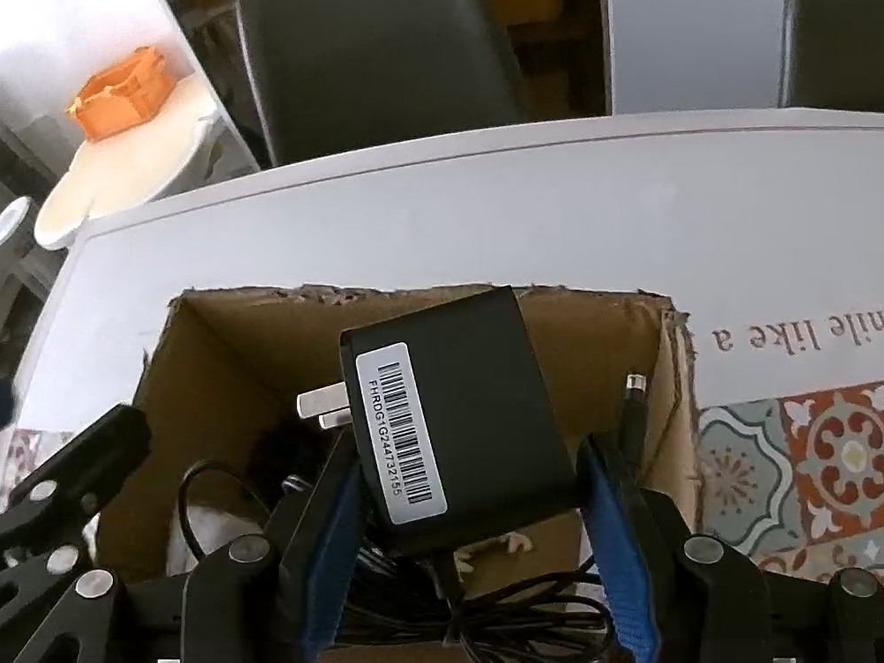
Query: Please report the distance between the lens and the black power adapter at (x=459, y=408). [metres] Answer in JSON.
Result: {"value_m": 0.107}
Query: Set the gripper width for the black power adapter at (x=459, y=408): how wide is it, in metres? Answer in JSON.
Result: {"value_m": 0.040}
